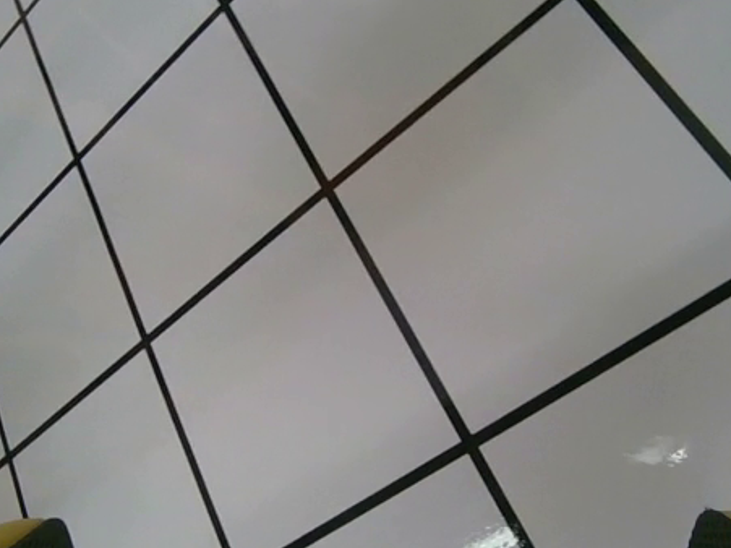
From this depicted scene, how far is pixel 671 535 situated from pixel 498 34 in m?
0.155

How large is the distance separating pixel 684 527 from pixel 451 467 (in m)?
0.064

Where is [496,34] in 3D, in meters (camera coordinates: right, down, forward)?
(0.042, -0.076, 0.207)

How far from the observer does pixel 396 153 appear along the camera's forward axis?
218 millimetres

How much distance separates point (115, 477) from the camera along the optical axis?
255 millimetres

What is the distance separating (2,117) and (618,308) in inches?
12.38

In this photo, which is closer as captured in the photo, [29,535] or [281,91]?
[29,535]

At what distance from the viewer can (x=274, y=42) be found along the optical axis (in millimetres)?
252

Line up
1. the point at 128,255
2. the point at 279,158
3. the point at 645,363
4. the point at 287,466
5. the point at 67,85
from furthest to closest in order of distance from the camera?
the point at 67,85
the point at 128,255
the point at 279,158
the point at 287,466
the point at 645,363

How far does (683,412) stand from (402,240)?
97 mm

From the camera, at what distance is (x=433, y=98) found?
0.214m

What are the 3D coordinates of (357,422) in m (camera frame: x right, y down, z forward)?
(-0.003, 0.049, 0.207)

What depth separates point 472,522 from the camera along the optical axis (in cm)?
18.4

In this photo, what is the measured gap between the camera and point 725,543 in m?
0.082

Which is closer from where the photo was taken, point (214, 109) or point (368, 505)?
point (368, 505)

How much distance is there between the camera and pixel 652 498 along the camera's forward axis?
0.163m

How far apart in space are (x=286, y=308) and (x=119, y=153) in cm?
11.8

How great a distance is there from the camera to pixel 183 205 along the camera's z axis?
261 mm

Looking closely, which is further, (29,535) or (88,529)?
(88,529)

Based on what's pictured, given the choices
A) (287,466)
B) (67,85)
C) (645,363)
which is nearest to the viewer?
(645,363)

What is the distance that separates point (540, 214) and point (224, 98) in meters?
0.139

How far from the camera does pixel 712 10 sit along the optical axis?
0.583 feet

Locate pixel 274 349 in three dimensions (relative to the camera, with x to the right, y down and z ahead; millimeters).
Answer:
(-32, 27, 228)
